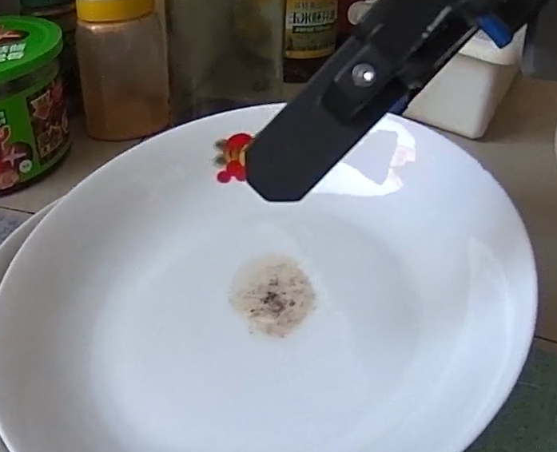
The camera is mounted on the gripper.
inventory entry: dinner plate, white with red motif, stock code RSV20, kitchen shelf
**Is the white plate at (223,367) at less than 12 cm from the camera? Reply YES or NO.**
NO

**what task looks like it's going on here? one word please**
cleaning

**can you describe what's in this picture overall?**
a big white plate with a brownish, dark-speckled smudge in the middle fills most of the view, and a black gripper jaw reaches over it from the top right. there's a small red and yellow decoration near the plate's far rim. behind it are several jars and containers on a counter.

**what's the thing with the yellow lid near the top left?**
a jar of orange-brown powder

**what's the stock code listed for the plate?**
RSV20

